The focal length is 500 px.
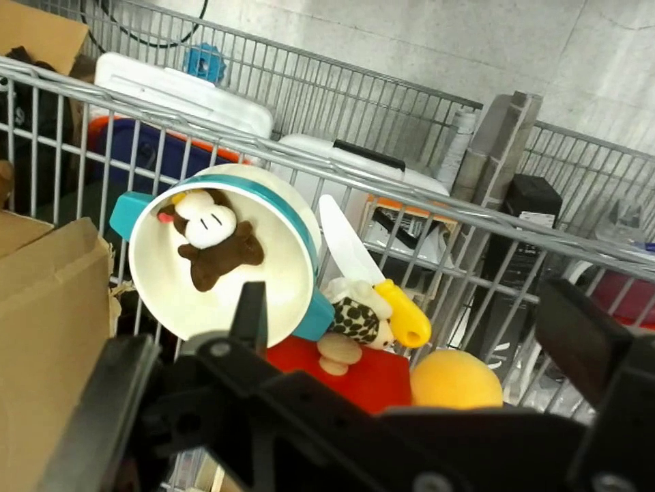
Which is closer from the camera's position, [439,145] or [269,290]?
[269,290]

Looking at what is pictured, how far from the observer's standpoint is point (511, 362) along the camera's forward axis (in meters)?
0.935

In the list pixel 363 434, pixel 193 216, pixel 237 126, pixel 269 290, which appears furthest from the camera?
pixel 237 126

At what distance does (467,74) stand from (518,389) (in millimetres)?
613

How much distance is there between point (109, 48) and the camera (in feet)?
3.492

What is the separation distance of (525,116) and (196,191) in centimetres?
65.0

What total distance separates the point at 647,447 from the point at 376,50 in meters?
1.012

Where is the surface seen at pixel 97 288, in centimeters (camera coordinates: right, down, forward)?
(-19.1, 3.5, 41.2)

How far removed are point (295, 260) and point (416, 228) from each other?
1.378 ft

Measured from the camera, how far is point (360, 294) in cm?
35.3

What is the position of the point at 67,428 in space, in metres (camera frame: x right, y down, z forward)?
(-0.046, 0.032, 0.088)

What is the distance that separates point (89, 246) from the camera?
15.49 inches

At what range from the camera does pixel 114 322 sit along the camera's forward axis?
445mm

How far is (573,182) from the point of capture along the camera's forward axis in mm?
927

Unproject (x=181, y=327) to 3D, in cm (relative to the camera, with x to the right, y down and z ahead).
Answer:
(-10.4, 5.8, 35.2)

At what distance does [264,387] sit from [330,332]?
0.276 m

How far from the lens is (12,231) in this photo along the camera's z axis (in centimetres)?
37.1

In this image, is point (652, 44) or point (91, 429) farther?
point (652, 44)

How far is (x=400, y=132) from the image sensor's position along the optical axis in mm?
943

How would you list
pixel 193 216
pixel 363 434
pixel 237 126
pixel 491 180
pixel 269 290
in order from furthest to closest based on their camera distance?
pixel 491 180 → pixel 237 126 → pixel 269 290 → pixel 193 216 → pixel 363 434

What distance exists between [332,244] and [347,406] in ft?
0.915

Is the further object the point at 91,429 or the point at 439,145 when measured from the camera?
the point at 439,145

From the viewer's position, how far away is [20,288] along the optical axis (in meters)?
0.328
